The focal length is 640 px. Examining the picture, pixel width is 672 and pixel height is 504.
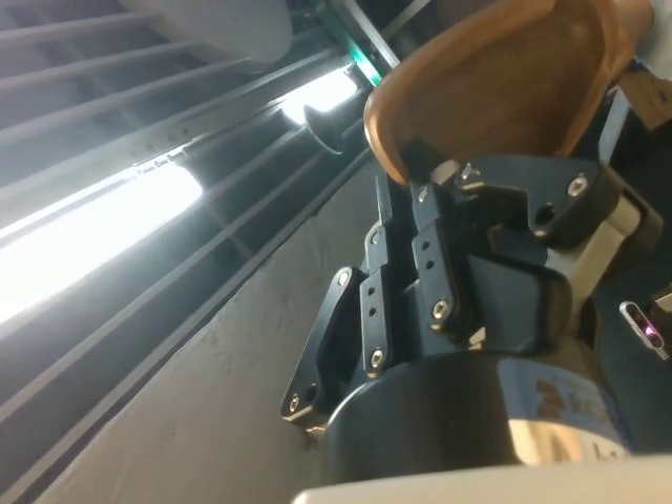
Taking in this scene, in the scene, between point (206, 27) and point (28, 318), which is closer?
point (28, 318)

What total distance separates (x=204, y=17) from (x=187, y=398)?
5.897ft

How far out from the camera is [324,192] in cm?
319.0

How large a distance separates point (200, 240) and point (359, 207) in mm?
1076

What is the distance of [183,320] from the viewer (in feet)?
7.378

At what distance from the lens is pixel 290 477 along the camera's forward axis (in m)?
2.230

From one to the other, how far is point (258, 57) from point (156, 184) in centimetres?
126.6

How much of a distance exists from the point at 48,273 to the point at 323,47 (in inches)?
101.41

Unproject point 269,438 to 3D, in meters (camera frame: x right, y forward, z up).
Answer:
(-0.243, 2.246, -0.615)

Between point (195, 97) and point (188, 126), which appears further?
point (195, 97)

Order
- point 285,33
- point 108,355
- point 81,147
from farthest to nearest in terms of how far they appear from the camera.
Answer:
1. point 285,33
2. point 81,147
3. point 108,355

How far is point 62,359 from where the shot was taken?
73.06 inches

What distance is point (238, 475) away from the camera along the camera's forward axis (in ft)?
6.833

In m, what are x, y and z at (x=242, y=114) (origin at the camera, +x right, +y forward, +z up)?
(-0.431, 2.859, 0.663)

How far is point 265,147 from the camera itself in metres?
3.071

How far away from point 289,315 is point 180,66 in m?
1.278

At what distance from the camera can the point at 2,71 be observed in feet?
7.354

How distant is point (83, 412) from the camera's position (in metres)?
1.865

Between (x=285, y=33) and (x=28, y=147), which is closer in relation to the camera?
(x=28, y=147)

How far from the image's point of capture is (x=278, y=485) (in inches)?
85.65

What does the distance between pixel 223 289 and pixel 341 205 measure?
39.35 inches

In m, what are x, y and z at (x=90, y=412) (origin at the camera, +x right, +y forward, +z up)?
(-0.707, 1.838, -0.425)

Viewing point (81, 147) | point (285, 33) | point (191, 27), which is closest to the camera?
point (81, 147)
